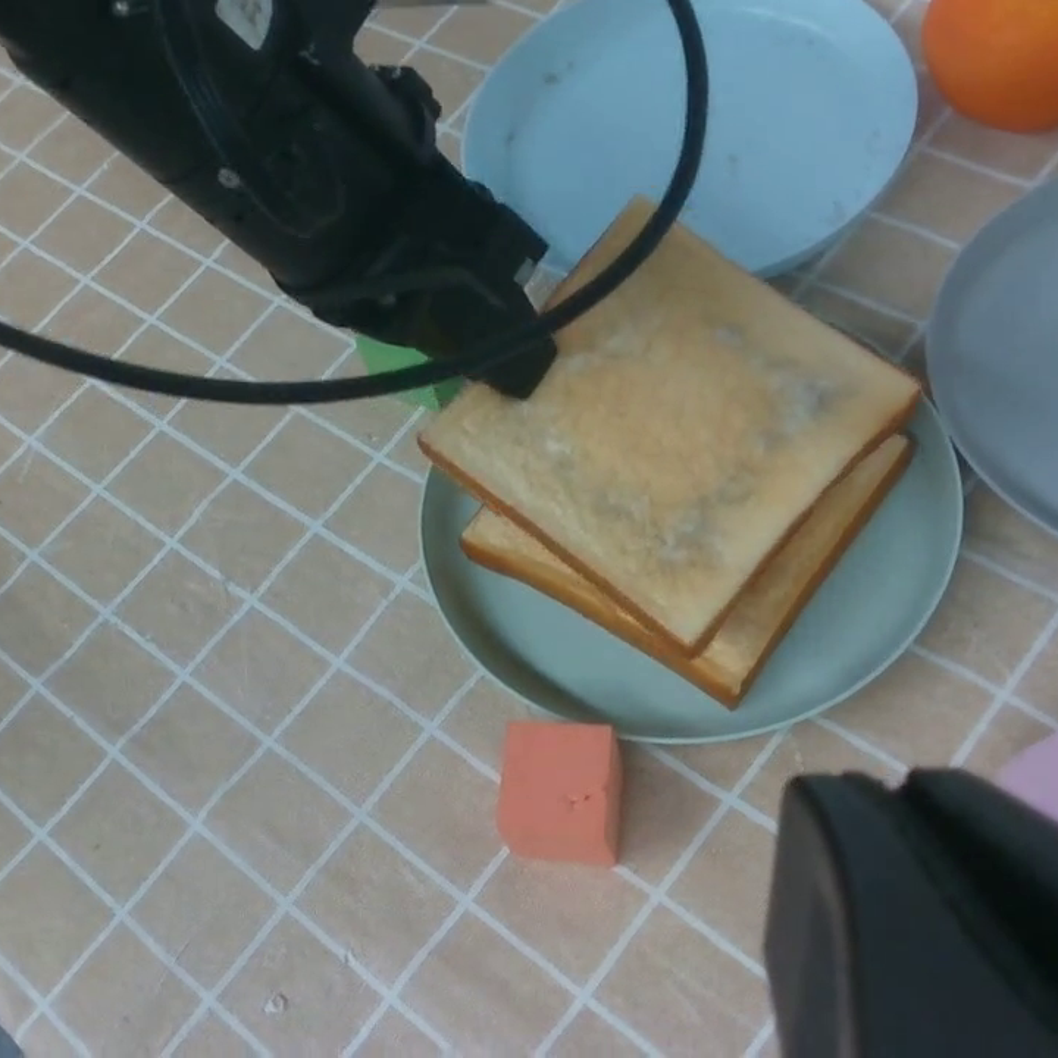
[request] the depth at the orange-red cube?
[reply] about 42.0 cm
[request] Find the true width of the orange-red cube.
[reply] about 3.8 cm
